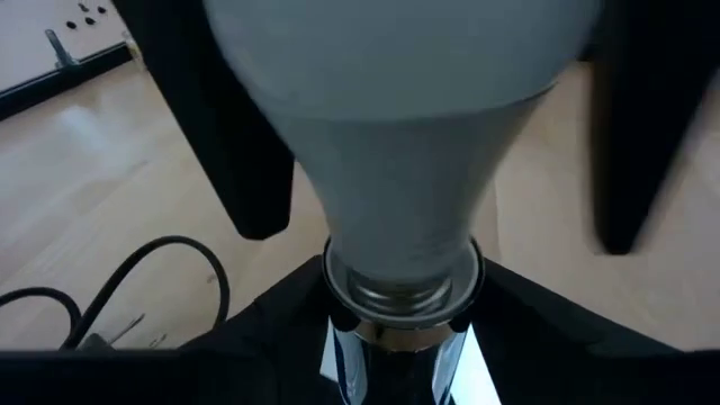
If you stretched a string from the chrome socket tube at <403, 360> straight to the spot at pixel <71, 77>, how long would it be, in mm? 537 mm
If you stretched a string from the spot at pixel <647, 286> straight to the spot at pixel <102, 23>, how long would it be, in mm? 897 mm
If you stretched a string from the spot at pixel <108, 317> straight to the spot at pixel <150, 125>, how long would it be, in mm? 223 mm
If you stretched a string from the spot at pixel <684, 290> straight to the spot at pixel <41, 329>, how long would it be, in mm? 312 mm
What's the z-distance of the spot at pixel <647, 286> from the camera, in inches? 6.9 in
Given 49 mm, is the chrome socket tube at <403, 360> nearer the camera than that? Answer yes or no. No
